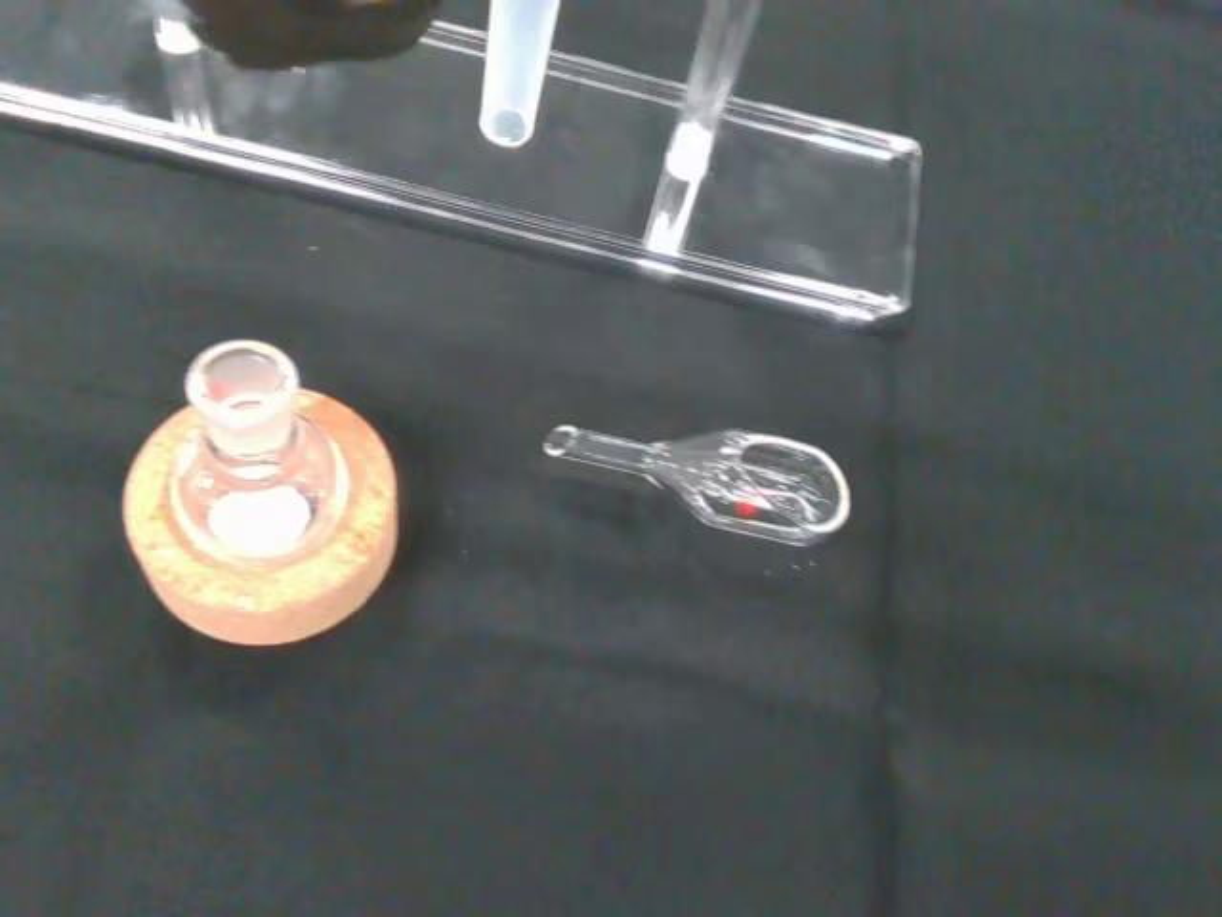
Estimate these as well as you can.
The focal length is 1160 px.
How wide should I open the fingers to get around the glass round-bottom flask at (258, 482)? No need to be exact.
5 centimeters
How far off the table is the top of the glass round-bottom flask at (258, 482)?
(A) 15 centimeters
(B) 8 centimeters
B
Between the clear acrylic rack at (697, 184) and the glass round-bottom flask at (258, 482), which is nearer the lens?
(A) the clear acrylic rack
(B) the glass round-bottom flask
B
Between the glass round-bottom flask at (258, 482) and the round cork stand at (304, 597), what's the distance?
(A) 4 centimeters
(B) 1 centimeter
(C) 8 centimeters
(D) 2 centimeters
A
